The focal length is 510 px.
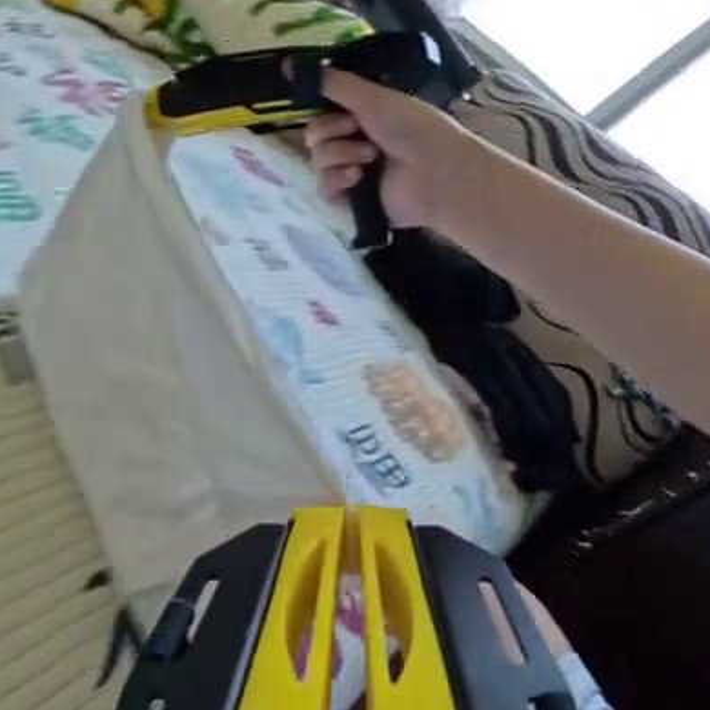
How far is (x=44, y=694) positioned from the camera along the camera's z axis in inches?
6.82

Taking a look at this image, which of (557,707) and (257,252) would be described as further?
(257,252)

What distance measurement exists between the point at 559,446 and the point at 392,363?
0.295m

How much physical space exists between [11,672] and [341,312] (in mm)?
566

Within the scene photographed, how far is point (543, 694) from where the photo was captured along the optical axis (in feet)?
0.208

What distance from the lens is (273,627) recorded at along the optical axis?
7.8 centimetres

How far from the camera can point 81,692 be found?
0.185 metres

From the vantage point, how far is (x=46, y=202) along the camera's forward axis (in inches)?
16.79

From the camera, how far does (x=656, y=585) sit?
0.635m

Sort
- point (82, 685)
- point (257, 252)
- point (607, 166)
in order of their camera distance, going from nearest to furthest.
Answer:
point (82, 685) → point (257, 252) → point (607, 166)

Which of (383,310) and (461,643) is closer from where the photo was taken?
(461,643)

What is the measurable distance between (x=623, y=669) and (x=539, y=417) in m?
0.435

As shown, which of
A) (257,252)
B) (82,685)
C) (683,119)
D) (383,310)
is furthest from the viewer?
(683,119)

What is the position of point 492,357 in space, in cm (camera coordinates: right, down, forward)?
(21.1, -0.1, 77.9)

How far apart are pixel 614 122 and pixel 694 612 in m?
1.345

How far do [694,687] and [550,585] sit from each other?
1.002ft

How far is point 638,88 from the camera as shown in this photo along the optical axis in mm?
1320

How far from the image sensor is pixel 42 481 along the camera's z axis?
254mm

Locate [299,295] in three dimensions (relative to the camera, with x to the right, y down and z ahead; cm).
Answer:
(-6.7, -7.4, 63.3)

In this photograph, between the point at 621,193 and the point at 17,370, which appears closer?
the point at 17,370

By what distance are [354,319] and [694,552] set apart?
597mm

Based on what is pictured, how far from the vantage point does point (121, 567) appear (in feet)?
0.772

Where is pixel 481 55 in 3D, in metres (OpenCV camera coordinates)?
(0.345, -0.867, 1.342)
